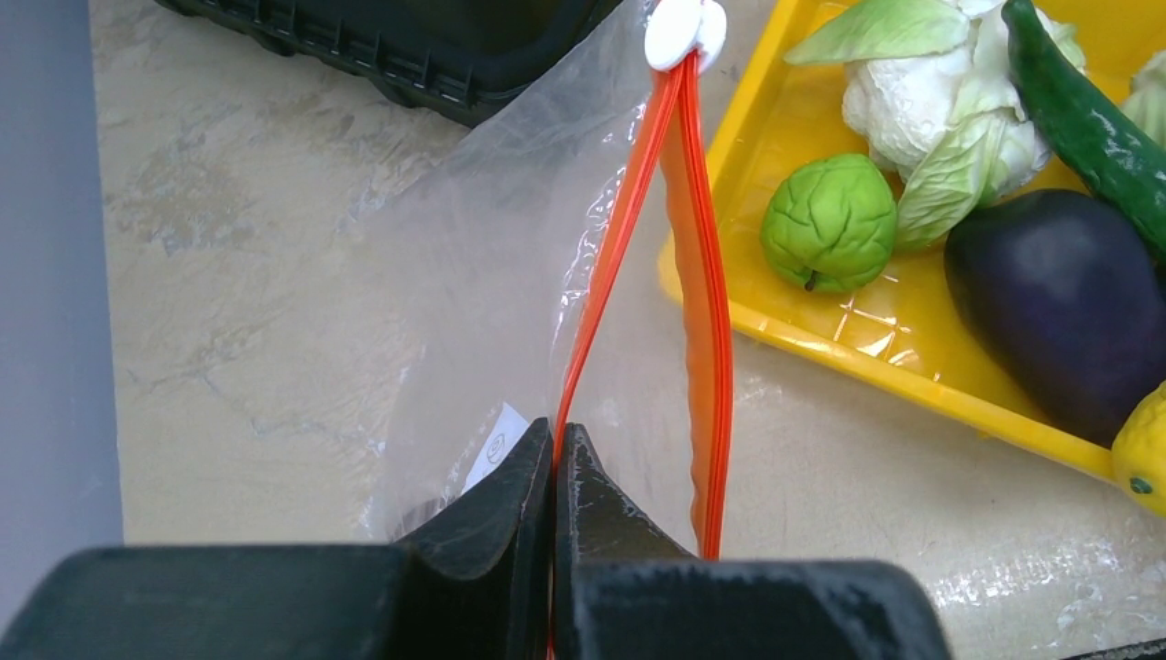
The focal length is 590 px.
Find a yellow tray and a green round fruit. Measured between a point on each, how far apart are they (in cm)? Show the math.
Yellow tray: pixel (884, 333), depth ≈ 33.5 cm
Green round fruit: pixel (828, 227), depth ≈ 28.9 cm
Gap across the image ≈ 7.3 cm
Depth gap = 33.5 − 28.9 = 4.6 cm
Total distance = √(gap across the image² + depth gap²) = √(7.3² + 4.6²) = 8.6 cm
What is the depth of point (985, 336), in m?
0.291
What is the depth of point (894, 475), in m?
0.324
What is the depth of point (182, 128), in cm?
45.4
